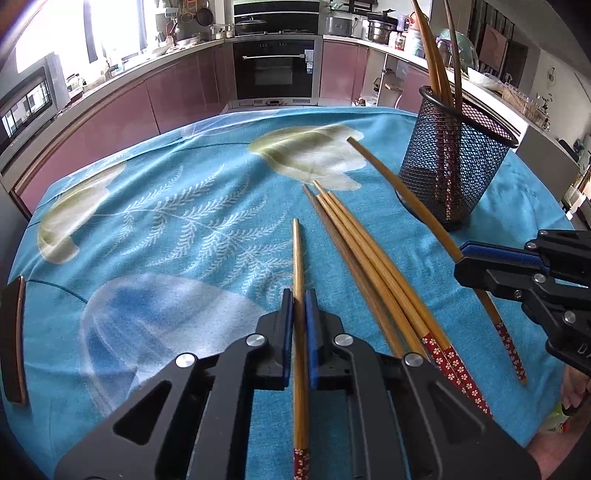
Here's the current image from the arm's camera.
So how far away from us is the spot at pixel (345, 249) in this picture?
15.1 centimeters
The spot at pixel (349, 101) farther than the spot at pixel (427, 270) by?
186.9 centimeters
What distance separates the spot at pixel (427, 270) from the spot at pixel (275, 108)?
232.7 centimeters
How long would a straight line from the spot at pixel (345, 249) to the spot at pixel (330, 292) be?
3.3 centimeters
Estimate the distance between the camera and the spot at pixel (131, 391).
8.3 centimeters
